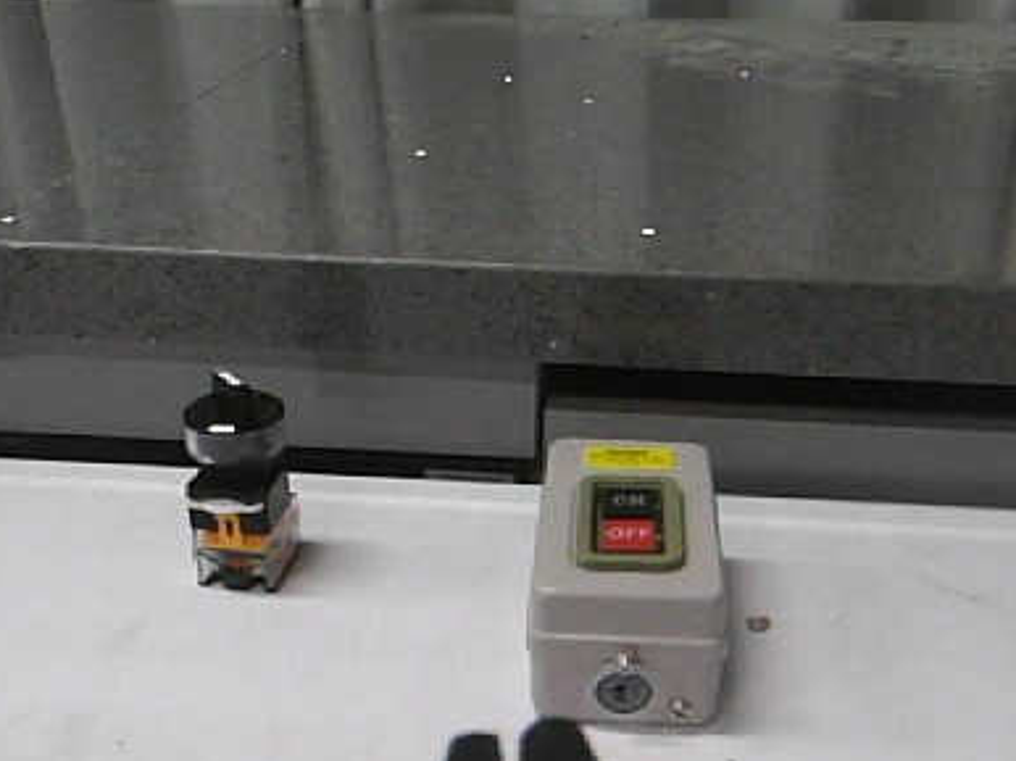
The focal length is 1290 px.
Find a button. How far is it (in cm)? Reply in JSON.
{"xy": [633, 535], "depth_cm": 39.8}
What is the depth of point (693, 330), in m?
0.49
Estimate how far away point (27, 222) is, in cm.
52.8
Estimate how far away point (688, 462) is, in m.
0.45
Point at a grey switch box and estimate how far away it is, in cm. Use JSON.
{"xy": [627, 622], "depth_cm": 37.9}
